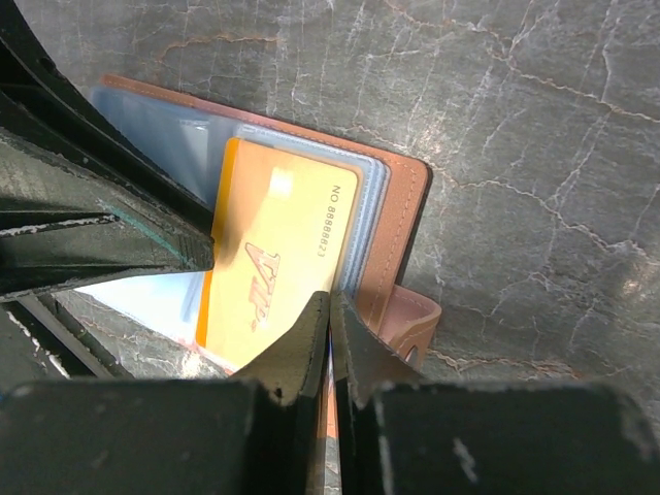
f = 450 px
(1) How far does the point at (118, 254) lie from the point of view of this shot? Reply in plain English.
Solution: Close to 15.4 centimeters.
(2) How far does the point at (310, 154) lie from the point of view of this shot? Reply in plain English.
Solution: Close to 15.2 centimeters.
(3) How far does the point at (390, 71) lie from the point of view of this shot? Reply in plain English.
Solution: Close to 14.2 centimeters.
